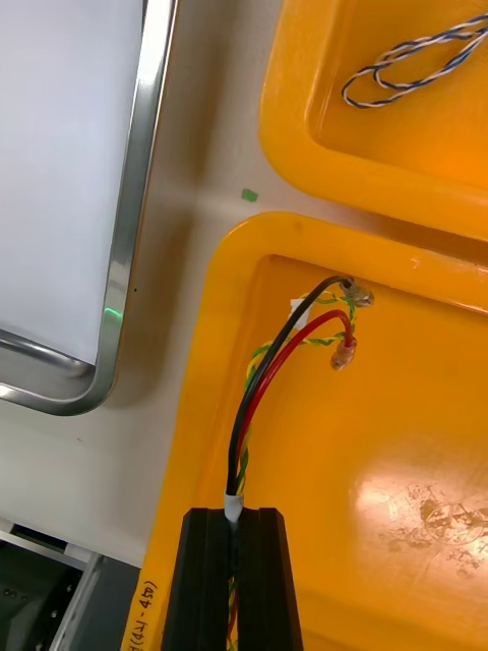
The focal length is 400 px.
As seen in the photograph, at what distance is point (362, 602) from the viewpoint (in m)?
0.27

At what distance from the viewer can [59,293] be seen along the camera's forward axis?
0.756ft

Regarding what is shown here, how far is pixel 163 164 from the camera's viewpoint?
0.20m

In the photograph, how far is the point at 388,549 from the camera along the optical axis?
25.4cm

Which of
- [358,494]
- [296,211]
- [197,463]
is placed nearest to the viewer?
[197,463]

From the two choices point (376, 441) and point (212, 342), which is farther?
point (376, 441)

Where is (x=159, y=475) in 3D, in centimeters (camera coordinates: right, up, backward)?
(-5.1, -10.1, -26.9)

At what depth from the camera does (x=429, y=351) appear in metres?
0.21

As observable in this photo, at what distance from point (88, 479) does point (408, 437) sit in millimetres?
213

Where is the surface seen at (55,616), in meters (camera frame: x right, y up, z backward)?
(-0.234, -0.380, -0.517)

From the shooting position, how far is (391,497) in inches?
9.50

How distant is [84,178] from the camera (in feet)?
0.68

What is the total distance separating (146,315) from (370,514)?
183mm

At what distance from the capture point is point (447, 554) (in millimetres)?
248

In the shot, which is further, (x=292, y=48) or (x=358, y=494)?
(x=358, y=494)

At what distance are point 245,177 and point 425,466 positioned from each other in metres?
0.19

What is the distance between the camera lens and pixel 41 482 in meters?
0.29

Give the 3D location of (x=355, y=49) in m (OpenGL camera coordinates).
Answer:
(0.052, 0.119, -0.170)

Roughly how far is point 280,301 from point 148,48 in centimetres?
12.6

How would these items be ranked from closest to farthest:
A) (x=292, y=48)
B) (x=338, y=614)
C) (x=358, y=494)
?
(x=292, y=48)
(x=358, y=494)
(x=338, y=614)

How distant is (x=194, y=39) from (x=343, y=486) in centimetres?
25.2

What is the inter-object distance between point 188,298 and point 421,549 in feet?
0.70
